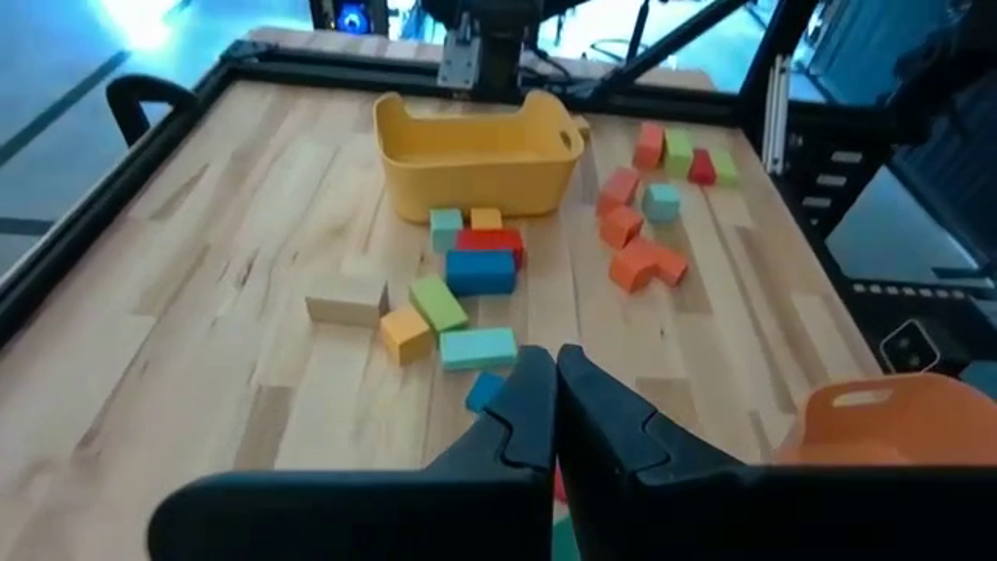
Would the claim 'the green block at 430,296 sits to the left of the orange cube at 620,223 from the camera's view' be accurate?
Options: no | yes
yes
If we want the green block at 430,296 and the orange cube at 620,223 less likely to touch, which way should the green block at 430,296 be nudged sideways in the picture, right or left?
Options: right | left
left
